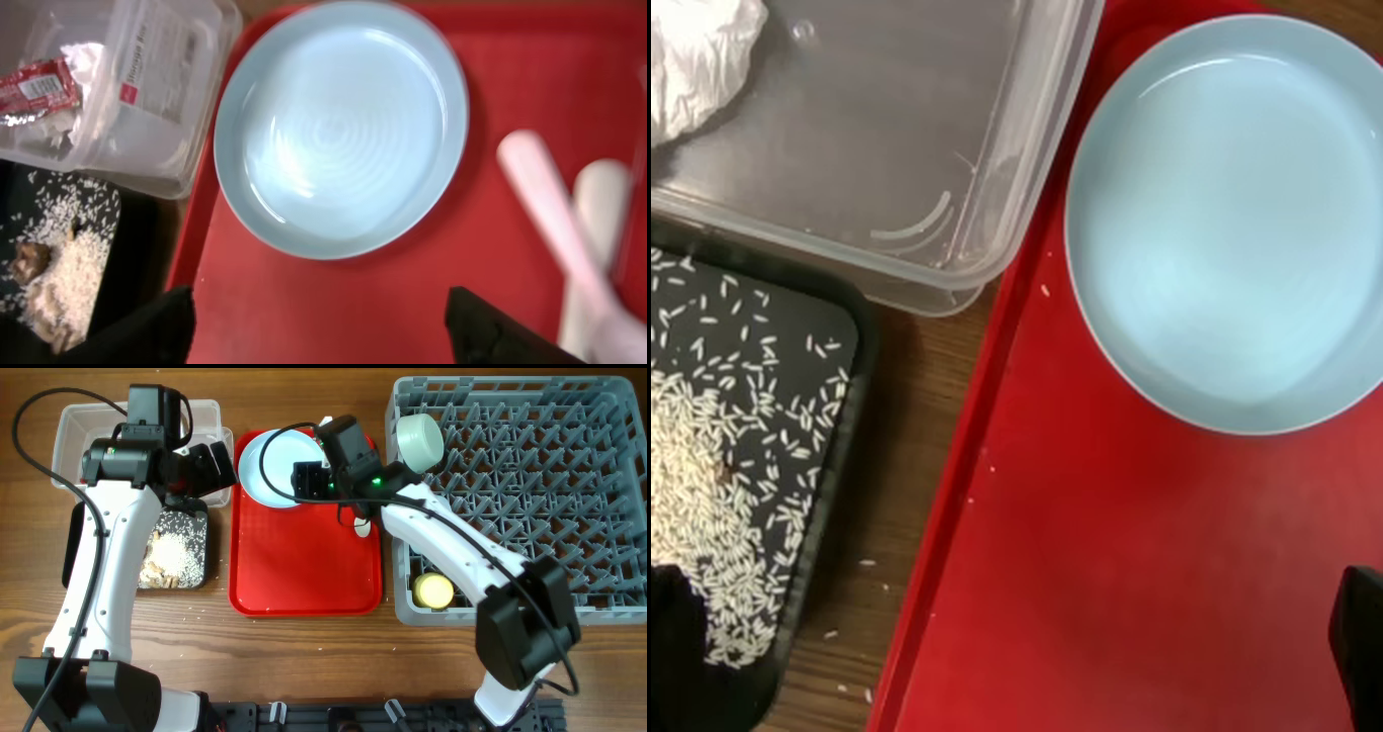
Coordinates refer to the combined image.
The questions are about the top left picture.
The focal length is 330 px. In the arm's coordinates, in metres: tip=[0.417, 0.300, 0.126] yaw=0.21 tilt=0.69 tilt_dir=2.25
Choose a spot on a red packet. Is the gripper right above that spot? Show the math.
Red packet: at (36, 86)
Where the gripper would land: (391, 266)
Offset right in the image ≈ -0.330 m
Offset up in the image ≈ 0.164 m
Image right, in the arm's axes = (cos(yaw), sin(yaw)) = (cos(0.21), sin(0.21)) = (0.978, 0.208)
Image up, in the arm's axes = (-sin(yaw), cos(yaw)) = (-0.208, 0.978)
Move = offset right * image right + offset up * image up = -0.330 * (0.978, 0.208) + 0.164 * (-0.208, 0.978) = (-0.357, 0.092) m
Target = tip + move = (0.417, 0.300) + (-0.357, 0.092) = (0.060, 0.392) m
Distance to move = sqrt((-0.357)^2 + 0.092^2) = 0.369 m
Lined up (within 0.02 m)? 0.369 >= 0.02, so no
